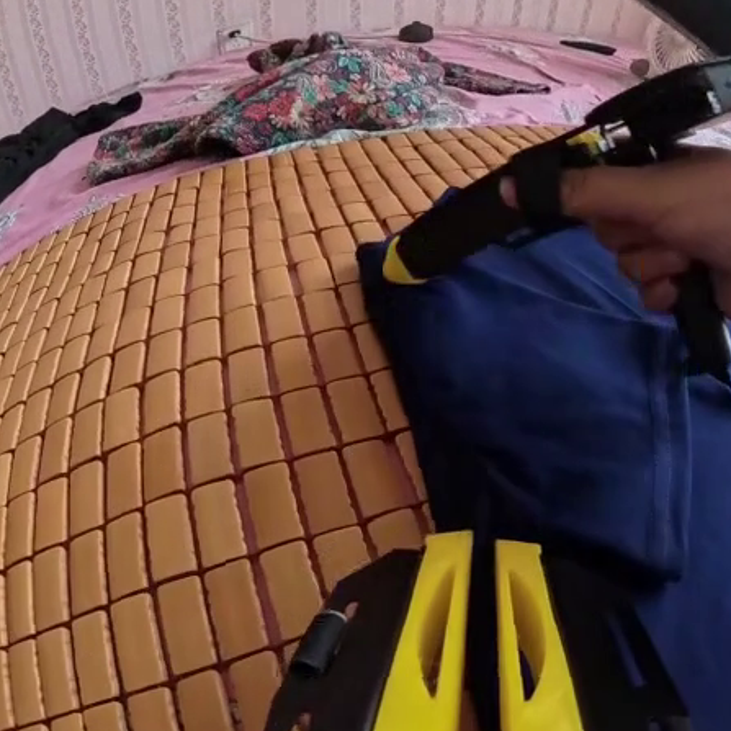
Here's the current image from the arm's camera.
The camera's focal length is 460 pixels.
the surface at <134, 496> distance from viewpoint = 18.8 centimeters
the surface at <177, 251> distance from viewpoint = 33.3 centimeters
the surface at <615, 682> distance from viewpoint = 5.7 centimeters
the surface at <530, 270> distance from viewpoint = 26.3 centimeters
